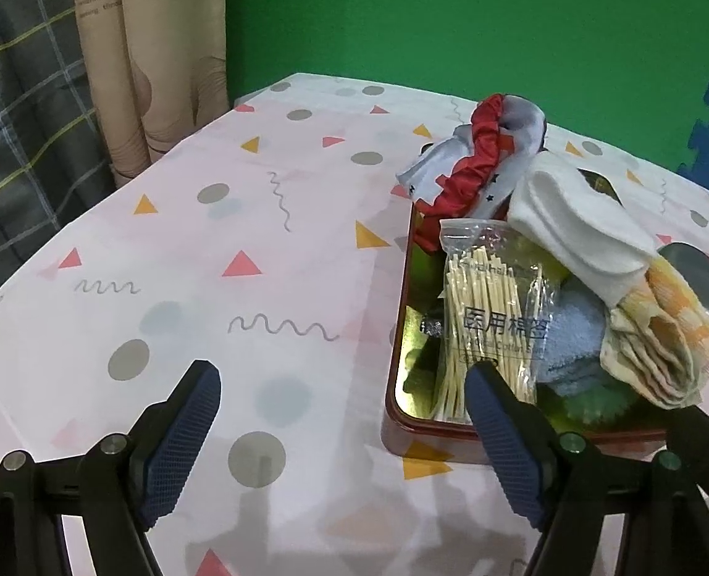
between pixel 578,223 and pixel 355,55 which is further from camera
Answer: pixel 355,55
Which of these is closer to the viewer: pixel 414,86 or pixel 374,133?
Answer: pixel 374,133
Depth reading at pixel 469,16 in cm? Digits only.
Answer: 38.9
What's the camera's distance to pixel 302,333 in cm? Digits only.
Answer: 23.3
